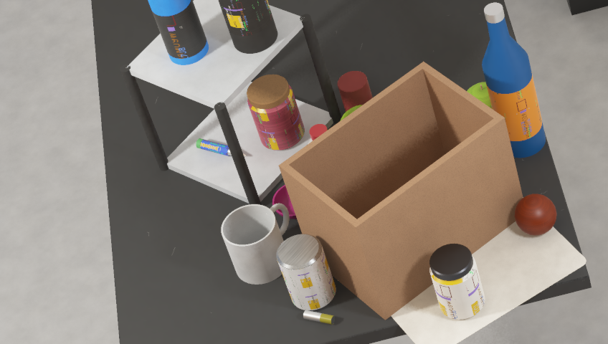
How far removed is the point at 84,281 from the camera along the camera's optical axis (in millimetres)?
4667

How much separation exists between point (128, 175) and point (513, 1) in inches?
62.83

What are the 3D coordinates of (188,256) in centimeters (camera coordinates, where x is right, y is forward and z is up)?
(-19.4, 349.6, -14.1)

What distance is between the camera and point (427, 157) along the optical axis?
346.8 centimetres

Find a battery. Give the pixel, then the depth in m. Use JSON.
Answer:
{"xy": [319, 317], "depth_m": 3.317}

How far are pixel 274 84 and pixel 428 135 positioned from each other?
0.946 ft

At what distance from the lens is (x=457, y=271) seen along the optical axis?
3.186 meters

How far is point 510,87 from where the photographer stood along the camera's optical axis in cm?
336.1

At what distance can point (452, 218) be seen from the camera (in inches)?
128.94

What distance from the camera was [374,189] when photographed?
3.426 meters

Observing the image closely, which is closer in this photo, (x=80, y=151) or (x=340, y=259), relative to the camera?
(x=340, y=259)

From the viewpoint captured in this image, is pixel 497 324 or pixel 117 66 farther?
pixel 497 324

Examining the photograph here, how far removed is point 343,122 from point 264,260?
0.264m

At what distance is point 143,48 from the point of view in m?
3.897

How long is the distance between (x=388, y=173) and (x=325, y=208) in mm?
245

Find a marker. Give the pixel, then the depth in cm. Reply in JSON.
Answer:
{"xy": [214, 147], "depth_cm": 362.4}

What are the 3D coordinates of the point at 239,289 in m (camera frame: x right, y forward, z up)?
(-0.105, 3.416, -0.193)

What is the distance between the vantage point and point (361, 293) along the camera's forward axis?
331.6 centimetres

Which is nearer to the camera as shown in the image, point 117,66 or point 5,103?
point 117,66
